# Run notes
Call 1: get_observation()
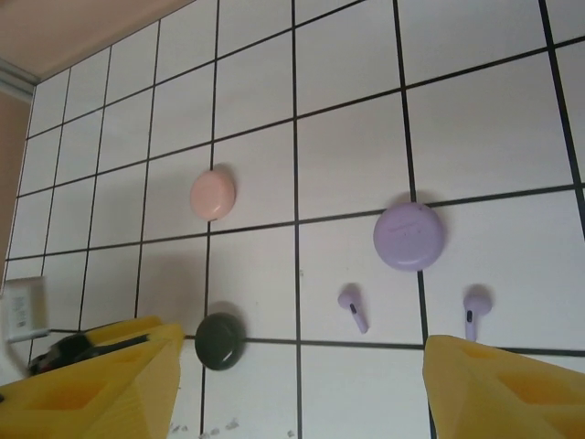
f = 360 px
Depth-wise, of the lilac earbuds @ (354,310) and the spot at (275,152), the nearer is the lilac earbuds @ (354,310).
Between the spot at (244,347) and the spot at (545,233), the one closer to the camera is the spot at (545,233).
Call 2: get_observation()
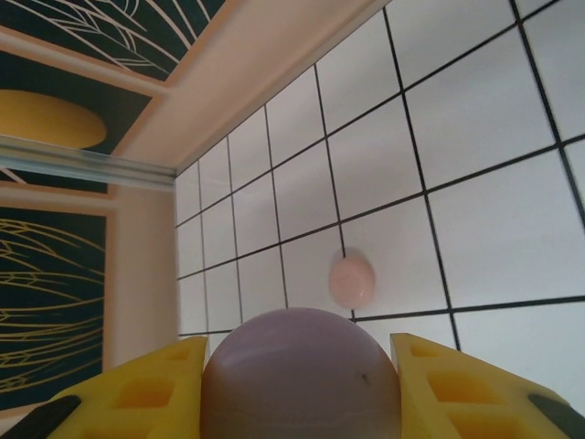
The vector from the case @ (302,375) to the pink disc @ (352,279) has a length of 11 inches.
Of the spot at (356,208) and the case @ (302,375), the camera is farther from the spot at (356,208).
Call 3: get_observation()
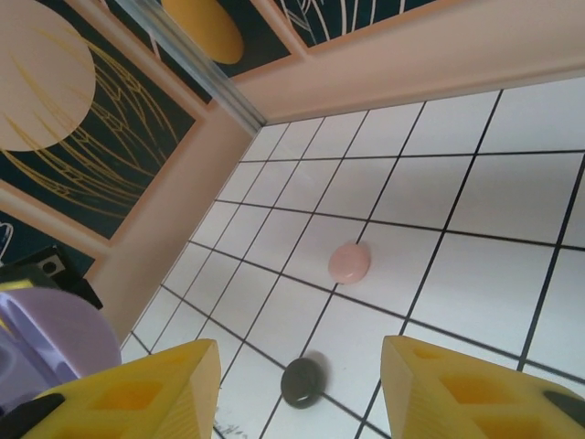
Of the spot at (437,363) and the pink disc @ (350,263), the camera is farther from the pink disc @ (350,263).
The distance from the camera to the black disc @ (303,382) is 14 inches.
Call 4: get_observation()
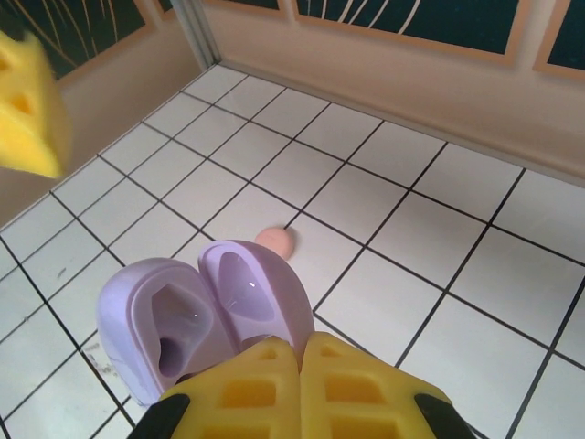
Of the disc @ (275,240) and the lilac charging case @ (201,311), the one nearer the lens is the lilac charging case.
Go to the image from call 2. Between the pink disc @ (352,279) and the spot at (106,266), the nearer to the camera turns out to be the pink disc @ (352,279).
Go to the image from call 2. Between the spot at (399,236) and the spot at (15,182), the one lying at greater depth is the spot at (15,182).
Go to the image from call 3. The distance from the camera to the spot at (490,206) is 14 inches.
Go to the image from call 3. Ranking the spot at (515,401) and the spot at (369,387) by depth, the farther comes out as the spot at (369,387).
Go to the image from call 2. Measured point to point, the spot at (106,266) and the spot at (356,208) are 20 inches apart.
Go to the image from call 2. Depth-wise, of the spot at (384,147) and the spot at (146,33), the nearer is the spot at (384,147).
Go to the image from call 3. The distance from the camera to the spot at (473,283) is 13 inches.
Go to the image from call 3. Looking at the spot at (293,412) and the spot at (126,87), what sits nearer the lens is the spot at (293,412).
